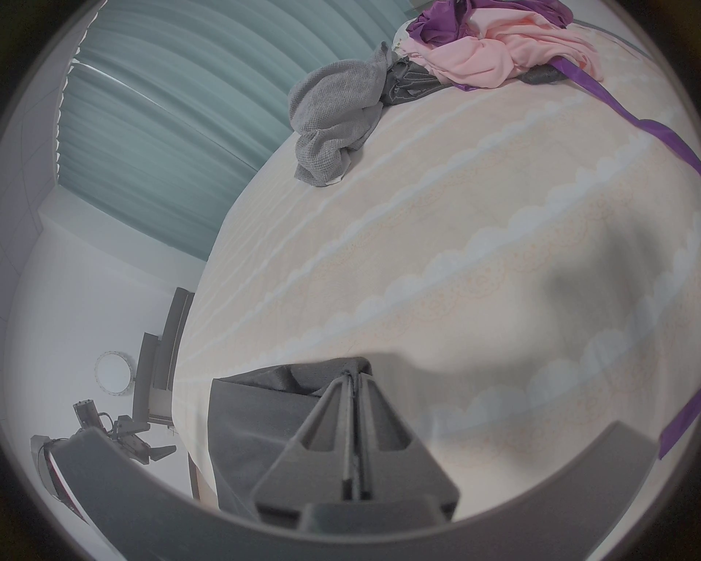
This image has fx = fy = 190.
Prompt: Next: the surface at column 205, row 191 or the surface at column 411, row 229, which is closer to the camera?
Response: surface at column 411, row 229

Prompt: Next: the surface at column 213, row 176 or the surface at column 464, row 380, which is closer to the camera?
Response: surface at column 464, row 380

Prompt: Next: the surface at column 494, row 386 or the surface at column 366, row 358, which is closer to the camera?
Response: surface at column 494, row 386

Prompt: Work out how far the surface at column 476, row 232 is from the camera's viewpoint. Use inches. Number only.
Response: 3.8

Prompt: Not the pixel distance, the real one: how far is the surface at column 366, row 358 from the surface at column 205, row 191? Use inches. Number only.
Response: 79.8

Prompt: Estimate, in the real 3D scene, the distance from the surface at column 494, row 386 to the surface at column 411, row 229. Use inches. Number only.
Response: 4.2

